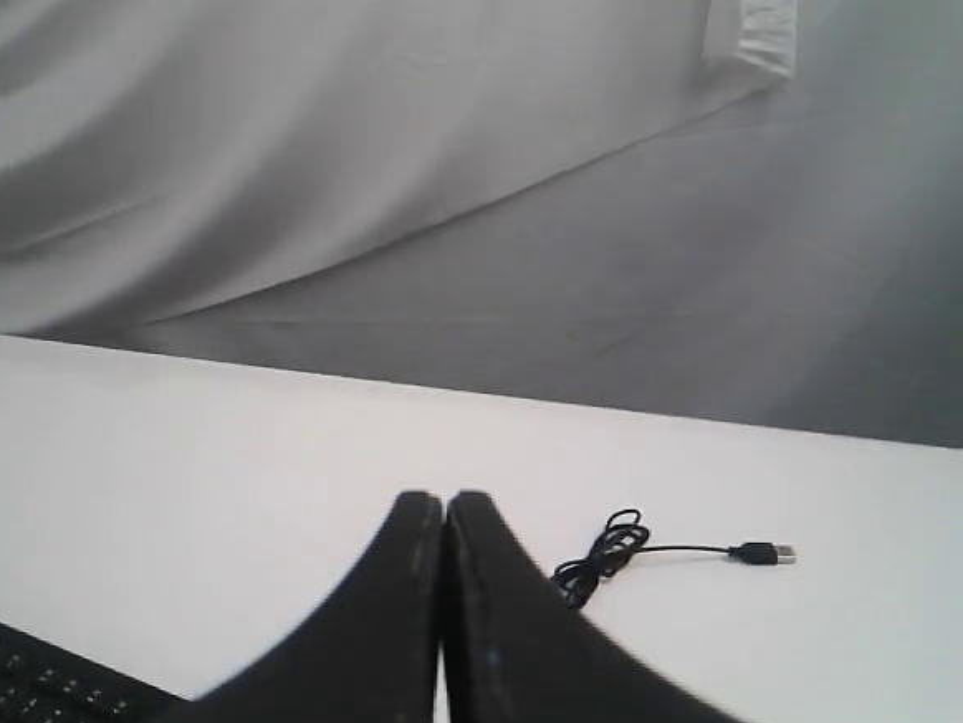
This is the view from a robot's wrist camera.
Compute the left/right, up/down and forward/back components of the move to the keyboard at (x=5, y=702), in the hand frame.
Left: 232 mm, then down: 257 mm, then forward: 260 mm.
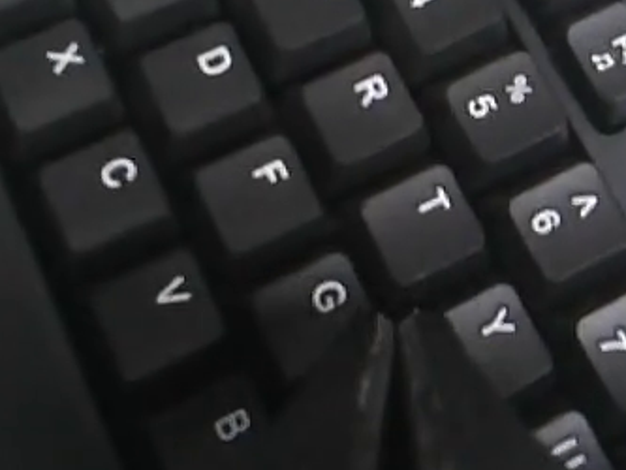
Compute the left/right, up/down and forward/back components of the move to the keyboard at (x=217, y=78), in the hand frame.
Left: 25 mm, then up: 40 mm, then forward: 29 mm.
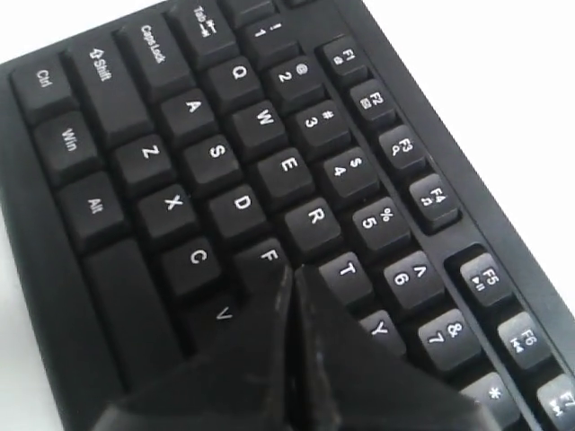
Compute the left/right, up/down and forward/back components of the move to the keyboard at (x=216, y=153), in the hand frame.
Left: 23 mm, then up: 38 mm, then forward: 36 mm.
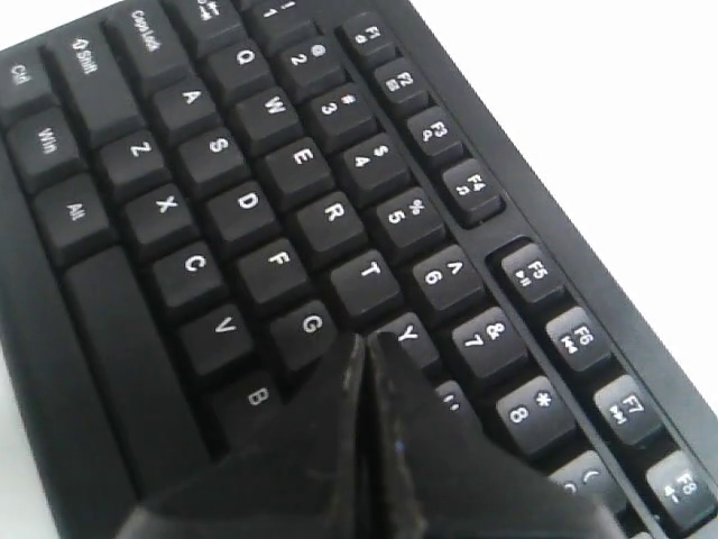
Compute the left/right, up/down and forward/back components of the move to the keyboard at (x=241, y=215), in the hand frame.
Left: 31 mm, then up: 31 mm, then forward: 37 mm.
